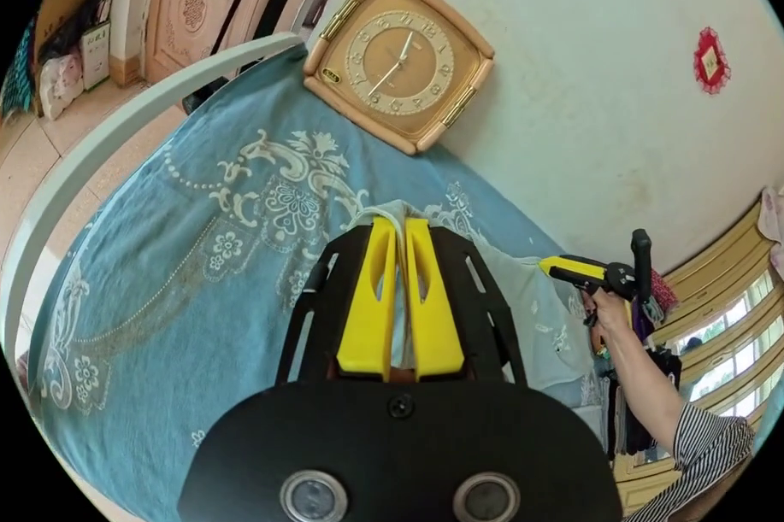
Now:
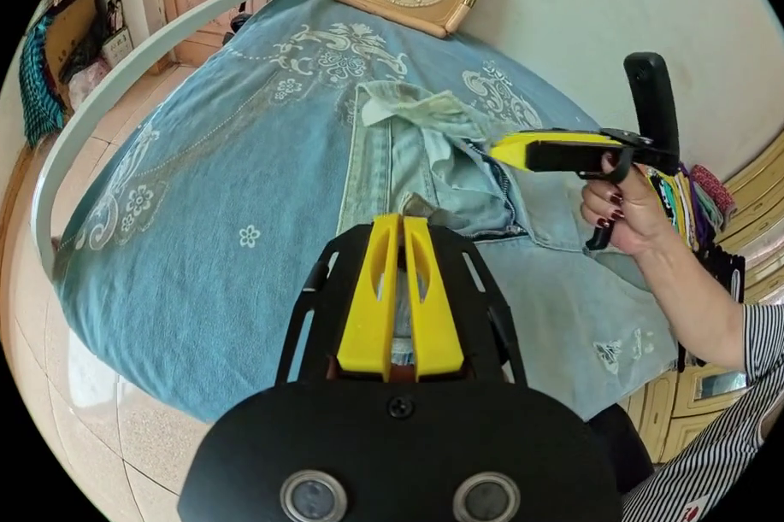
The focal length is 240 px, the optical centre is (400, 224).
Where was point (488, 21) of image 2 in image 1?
[462, 135]
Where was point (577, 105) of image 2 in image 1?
[532, 219]
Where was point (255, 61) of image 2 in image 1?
[192, 192]
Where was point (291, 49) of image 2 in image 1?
[237, 175]
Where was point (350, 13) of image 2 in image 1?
[317, 112]
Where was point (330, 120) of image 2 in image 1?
[271, 308]
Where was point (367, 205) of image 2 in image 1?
hidden
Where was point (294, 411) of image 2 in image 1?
on the gripper
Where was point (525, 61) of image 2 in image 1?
[490, 177]
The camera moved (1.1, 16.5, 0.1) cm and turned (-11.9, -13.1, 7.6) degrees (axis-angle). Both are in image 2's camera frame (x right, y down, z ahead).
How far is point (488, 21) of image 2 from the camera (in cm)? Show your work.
Same point in image 1: (462, 135)
Lens distortion: too large to triangulate
Depth ≈ 47.4 cm
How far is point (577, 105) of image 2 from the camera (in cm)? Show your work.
Same point in image 1: (532, 219)
Lens distortion: too large to triangulate
Depth ≈ 61.4 cm
